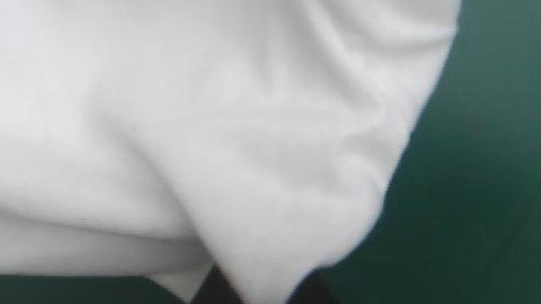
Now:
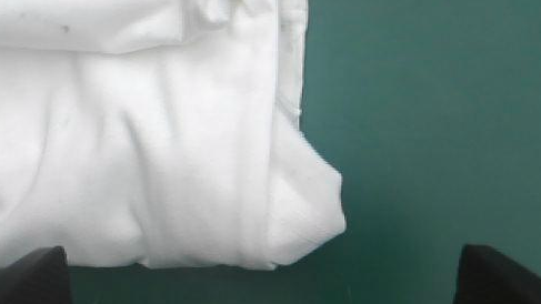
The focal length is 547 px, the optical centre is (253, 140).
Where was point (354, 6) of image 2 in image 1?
out of view
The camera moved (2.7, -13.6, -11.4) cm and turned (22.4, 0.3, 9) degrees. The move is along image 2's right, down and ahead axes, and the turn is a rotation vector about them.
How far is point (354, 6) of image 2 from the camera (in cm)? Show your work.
Match in image 1: out of view, so can't triangulate
Depth by eye ≈ 24.6 cm
